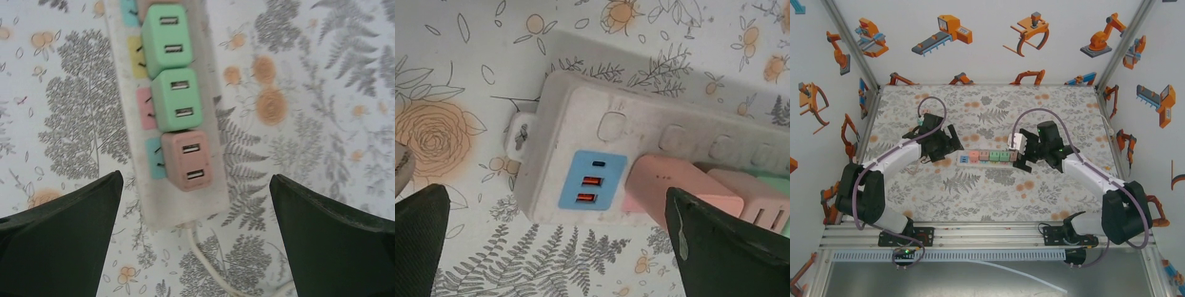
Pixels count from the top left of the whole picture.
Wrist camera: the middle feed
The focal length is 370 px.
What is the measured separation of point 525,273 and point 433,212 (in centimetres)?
13.1

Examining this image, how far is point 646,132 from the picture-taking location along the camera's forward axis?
0.668 ft

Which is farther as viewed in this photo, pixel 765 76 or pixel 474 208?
pixel 765 76

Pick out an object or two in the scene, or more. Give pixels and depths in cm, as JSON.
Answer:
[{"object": "flowered tablecloth", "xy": [442, 11], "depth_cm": 15.7}, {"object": "socket strip", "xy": [556, 122], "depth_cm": 17.4}, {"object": "sky-blue panel", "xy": [587, 185], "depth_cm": 20.0}, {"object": "pink plug", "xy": [655, 174], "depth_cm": 19.4}, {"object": "white power strip", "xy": [575, 122], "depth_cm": 17.9}]

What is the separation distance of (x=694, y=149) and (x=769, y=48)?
102mm

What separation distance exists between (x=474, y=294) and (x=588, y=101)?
0.146 metres

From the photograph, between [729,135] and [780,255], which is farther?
[729,135]

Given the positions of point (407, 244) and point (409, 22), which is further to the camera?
point (409, 22)

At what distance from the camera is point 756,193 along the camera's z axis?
0.669 feet

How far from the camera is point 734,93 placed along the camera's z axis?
0.888ft

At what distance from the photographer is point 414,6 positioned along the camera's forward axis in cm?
15.1

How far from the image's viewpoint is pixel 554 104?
177 millimetres

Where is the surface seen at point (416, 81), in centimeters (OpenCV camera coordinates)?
(-8.1, -3.1, 16.4)

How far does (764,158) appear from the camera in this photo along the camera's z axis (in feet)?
0.872

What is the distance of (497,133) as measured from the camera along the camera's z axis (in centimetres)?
19.4

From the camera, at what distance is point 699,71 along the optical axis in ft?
0.809

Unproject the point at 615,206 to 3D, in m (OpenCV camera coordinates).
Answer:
(0.013, 0.033, 0.216)
